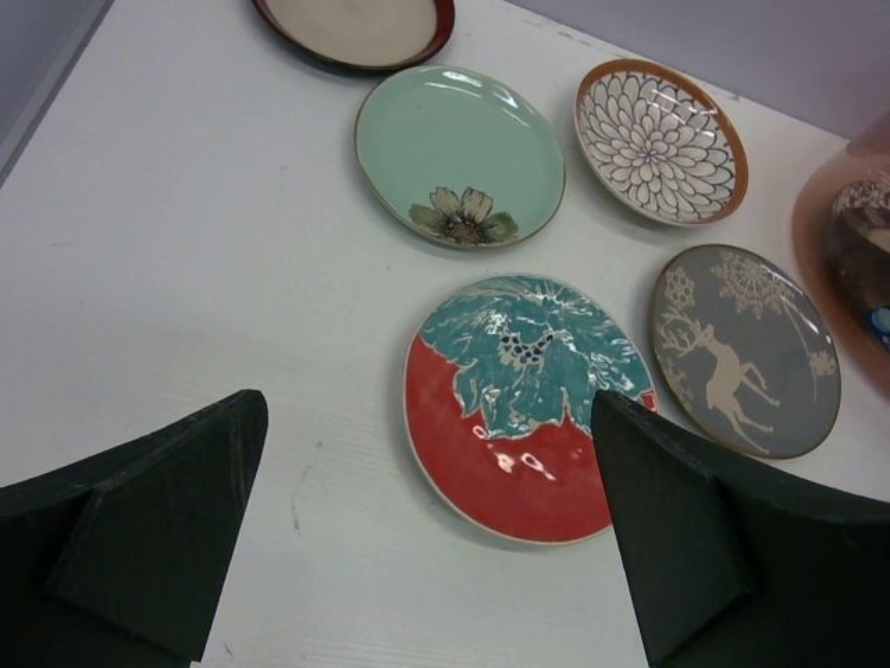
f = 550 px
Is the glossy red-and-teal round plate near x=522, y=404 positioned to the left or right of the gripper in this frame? Right
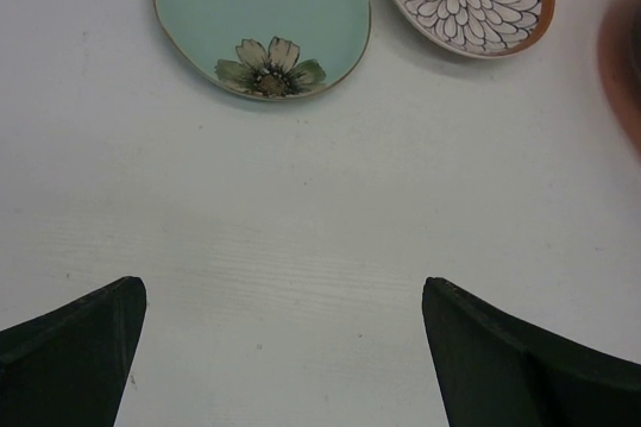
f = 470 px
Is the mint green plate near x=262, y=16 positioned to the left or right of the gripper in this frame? Left
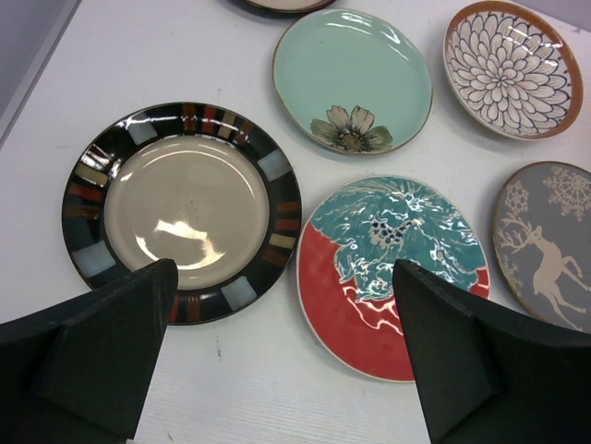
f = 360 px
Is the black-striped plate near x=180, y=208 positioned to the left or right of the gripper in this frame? Left
